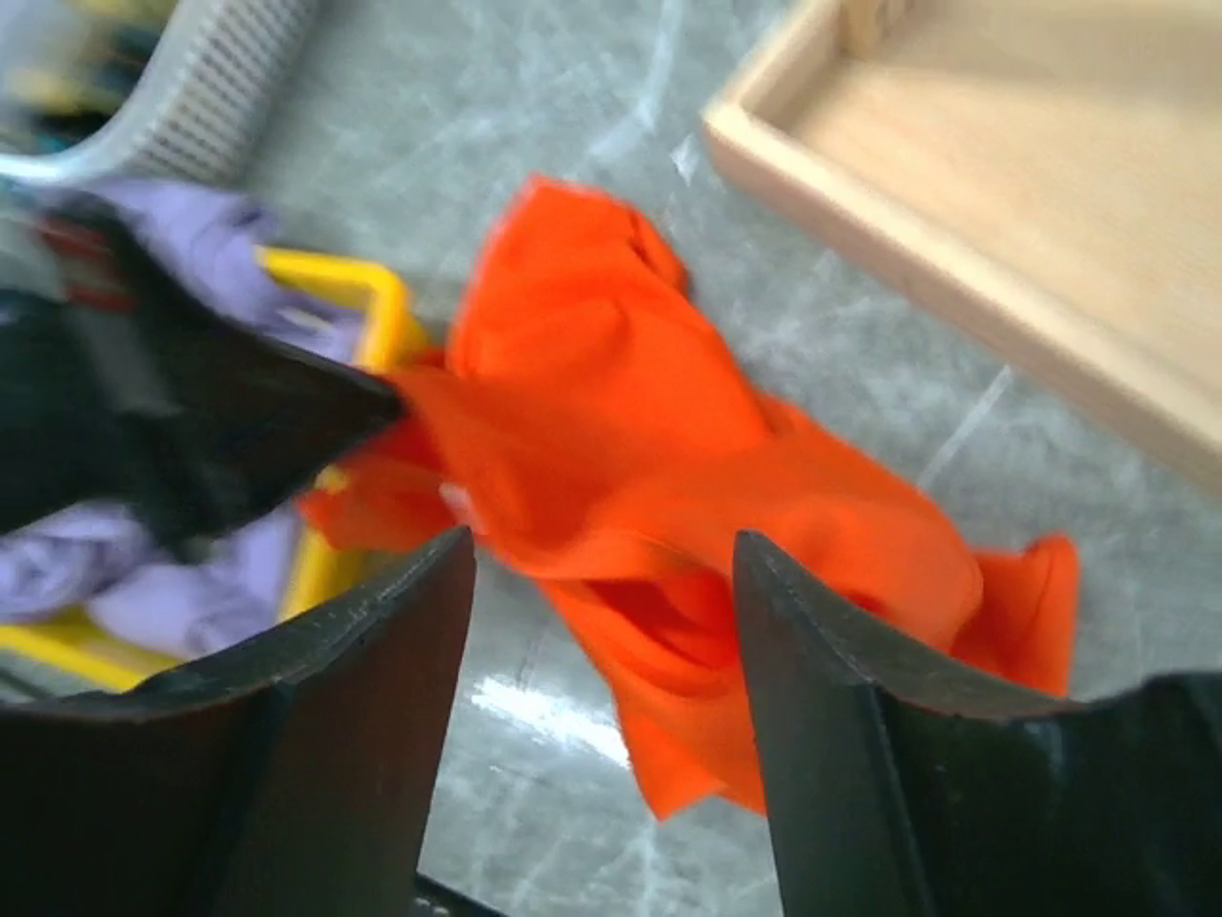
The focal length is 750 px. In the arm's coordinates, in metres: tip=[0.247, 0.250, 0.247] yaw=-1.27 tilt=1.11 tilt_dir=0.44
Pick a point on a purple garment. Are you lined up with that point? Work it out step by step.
Purple garment: pixel (90, 554)
Where the gripper would land if it went straight down: (749, 592)
Error right in the picture ≈ -0.364 m
Error up in the picture ≈ 0.020 m
Picture right, in the arm's axes = (cos(yaw), sin(yaw)) = (cos(-1.27), sin(-1.27)) = (0.296, -0.955)
Picture up, in the arm's axes = (-sin(yaw), cos(yaw)) = (0.955, 0.296)
Move = error right × picture right + error up × picture up = -0.364 × (0.296, -0.955) + 0.020 × (0.955, 0.296) = (-0.089, 0.354) m
Target = tip + move = (0.247, 0.250) + (-0.089, 0.354) = (0.158, 0.604) m
Length of the move = √((-0.089)² + 0.354²) = 0.365 m
Lined up (within 0.02 m)? 0.365 ≥ 0.02, so no
